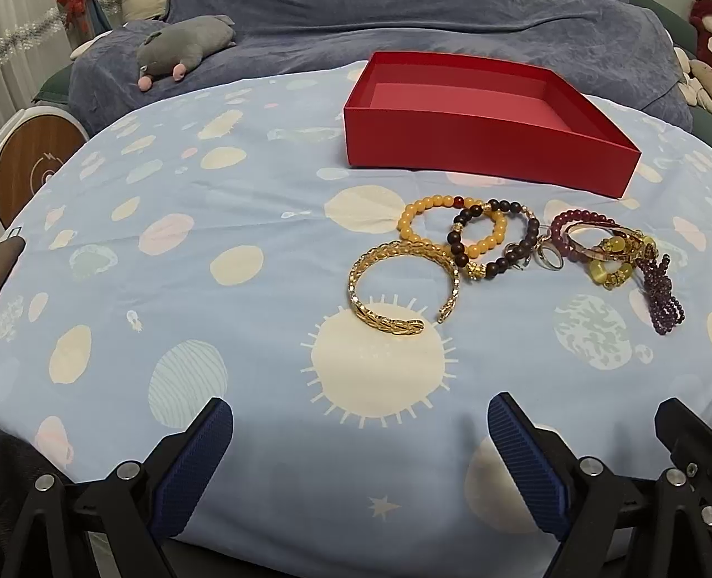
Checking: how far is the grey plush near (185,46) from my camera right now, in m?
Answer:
About 0.787 metres.
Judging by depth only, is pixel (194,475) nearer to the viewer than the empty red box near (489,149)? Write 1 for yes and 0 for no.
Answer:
1
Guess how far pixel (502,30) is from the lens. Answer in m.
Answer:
Approximately 0.910 metres.
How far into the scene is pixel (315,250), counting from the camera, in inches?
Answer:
Around 7.9 inches.
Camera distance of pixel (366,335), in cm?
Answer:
The depth is 16.2 centimetres.
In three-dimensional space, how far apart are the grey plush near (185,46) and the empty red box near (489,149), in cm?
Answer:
I'd say 109.1 centimetres.
